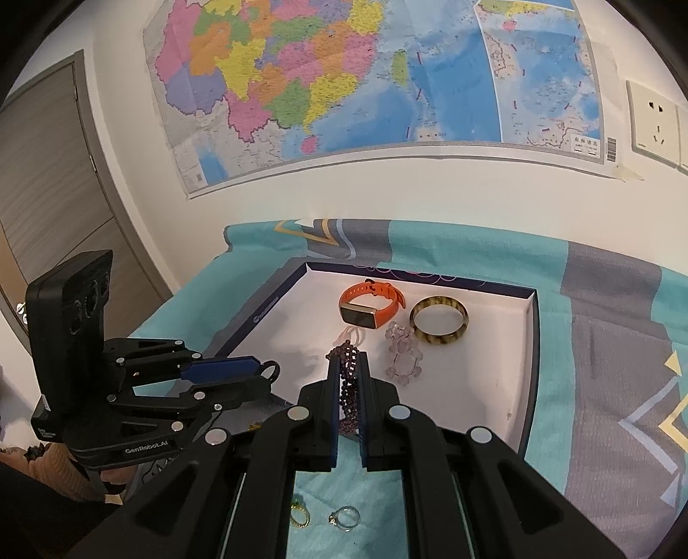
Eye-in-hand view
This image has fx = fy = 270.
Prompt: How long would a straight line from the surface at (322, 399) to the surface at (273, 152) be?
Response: Approximately 44.0 cm.

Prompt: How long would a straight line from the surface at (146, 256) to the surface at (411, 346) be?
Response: Approximately 145.2 cm.

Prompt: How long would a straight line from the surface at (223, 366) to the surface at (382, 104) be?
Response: Approximately 33.4 cm.

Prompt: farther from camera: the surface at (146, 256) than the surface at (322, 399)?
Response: Yes.

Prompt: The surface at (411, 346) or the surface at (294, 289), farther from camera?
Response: That would be the surface at (294, 289).

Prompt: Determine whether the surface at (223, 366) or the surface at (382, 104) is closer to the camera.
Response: The surface at (223, 366).

